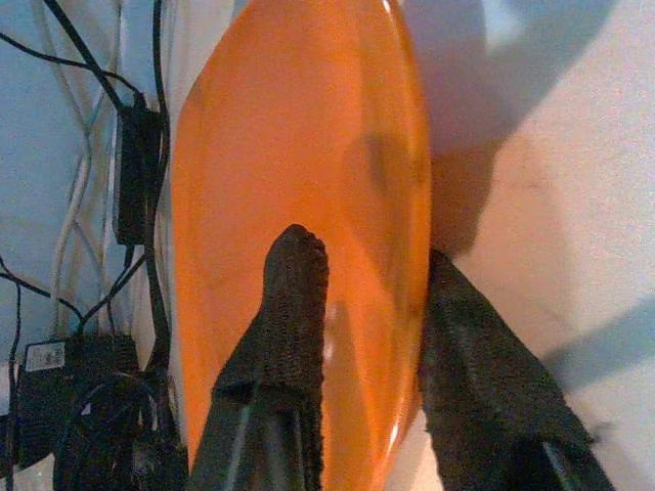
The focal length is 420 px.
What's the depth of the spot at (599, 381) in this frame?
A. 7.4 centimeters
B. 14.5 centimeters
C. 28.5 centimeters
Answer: A
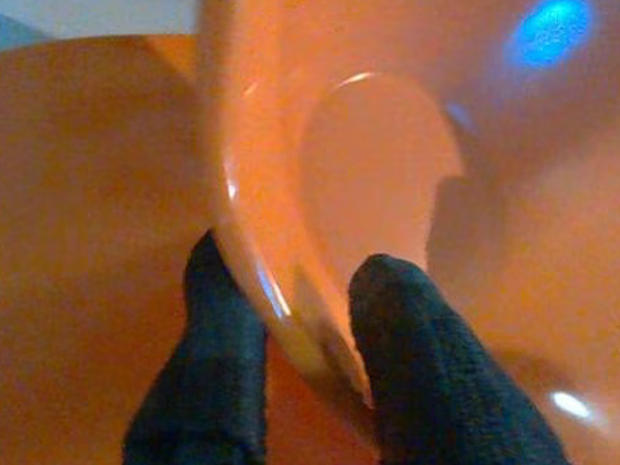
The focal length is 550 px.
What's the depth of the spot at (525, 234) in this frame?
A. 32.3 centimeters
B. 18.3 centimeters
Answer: B
